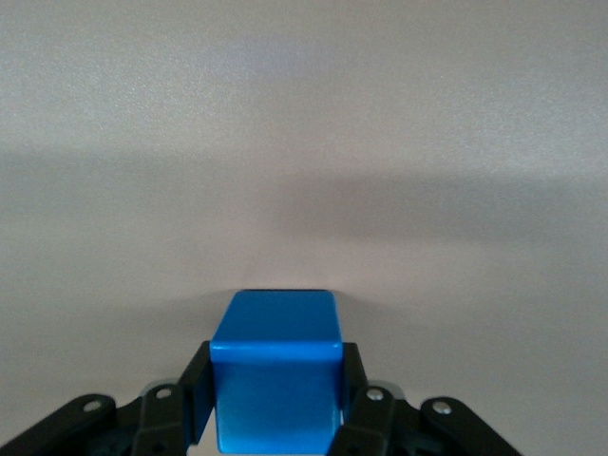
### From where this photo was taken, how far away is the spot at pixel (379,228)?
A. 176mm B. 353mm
A

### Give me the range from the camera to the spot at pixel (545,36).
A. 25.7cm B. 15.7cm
B

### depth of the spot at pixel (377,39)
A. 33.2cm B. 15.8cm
B

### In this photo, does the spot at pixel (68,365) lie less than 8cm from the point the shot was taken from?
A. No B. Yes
A

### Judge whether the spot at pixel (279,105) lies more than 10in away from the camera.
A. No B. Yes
A

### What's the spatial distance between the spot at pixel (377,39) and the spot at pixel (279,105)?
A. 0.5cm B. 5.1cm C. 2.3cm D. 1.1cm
B

